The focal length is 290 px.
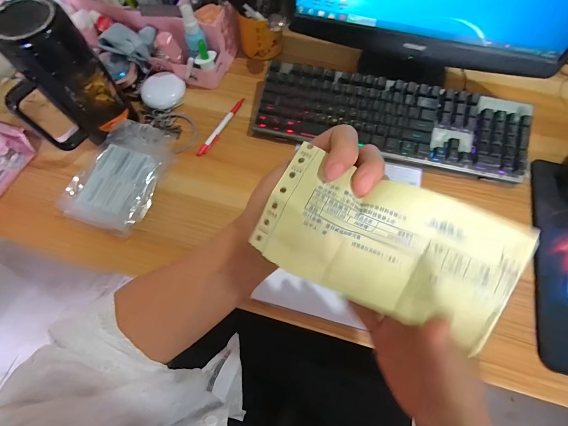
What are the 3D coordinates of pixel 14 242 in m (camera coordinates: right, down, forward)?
(-0.572, 0.063, 0.612)

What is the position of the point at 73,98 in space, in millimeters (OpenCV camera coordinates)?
(-316, -172, 432)

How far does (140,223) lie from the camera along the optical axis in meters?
0.44

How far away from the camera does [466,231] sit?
0.20m

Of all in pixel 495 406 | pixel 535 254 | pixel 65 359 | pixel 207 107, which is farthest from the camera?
pixel 495 406

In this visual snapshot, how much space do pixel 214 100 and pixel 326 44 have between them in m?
0.29

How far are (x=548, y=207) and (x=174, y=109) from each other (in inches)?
25.23

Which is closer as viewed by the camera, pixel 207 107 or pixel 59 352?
pixel 59 352

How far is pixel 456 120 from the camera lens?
451mm

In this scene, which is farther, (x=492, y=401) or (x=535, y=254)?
(x=492, y=401)

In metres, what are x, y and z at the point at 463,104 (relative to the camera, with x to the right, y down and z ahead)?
(0.283, -0.171, 0.452)

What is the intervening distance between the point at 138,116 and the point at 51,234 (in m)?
0.39

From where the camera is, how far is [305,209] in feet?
0.63

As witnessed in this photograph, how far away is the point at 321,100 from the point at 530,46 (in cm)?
31.8

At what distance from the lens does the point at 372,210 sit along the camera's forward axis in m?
0.19

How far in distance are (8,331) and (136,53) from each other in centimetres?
64.7

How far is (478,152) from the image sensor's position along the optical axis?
0.44m

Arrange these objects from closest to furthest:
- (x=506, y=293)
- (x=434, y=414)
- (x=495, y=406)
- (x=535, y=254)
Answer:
(x=506, y=293) < (x=434, y=414) < (x=535, y=254) < (x=495, y=406)

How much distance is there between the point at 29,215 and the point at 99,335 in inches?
20.85

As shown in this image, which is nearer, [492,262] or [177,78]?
[492,262]

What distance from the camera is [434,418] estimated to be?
0.22 m

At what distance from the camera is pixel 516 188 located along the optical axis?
1.494ft

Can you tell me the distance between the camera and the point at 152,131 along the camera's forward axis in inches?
18.20
